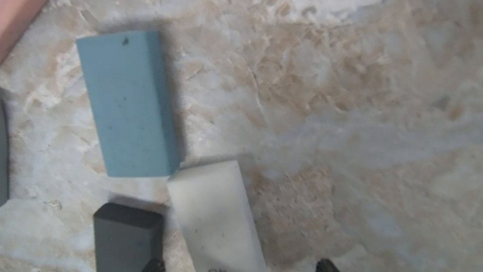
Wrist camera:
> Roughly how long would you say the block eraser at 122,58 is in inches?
1.7in
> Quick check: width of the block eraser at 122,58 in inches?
1.0in
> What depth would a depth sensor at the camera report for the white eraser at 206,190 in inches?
3.7in
